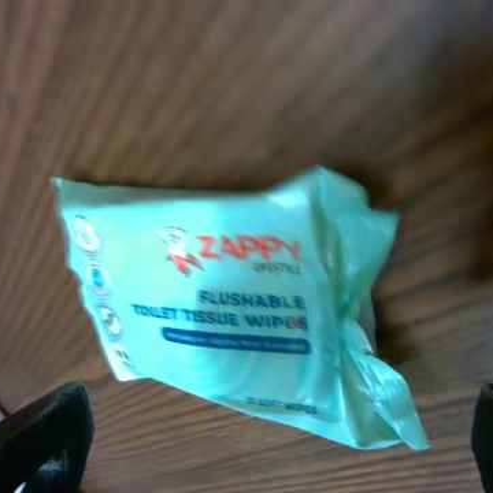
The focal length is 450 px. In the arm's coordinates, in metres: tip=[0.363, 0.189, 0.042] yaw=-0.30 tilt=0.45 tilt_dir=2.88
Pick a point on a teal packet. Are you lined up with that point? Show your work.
Teal packet: pixel (226, 275)
Going straight down, the gripper lands at: (320, 342)
Offset right in the picture ≈ -0.028 m
Offset up in the picture ≈ 0.013 m
Picture right, in the arm's axes = (cos(yaw), sin(yaw)) = (cos(-0.30), sin(-0.30)) = (0.955, -0.296)
Picture up, in the arm's axes = (-sin(yaw), cos(yaw)) = (0.296, 0.955)
Move = offset right × picture right + offset up × picture up = -0.028 × (0.955, -0.296) + 0.013 × (0.296, 0.955) = (-0.023, 0.021) m
Target = tip + move = (0.363, 0.189) + (-0.023, 0.021) = (0.340, 0.210) m
Distance to move = √((-0.023)² + 0.021²) = 0.031 m
Lined up (within 0.02 m)? 0.031 ≥ 0.02, so no
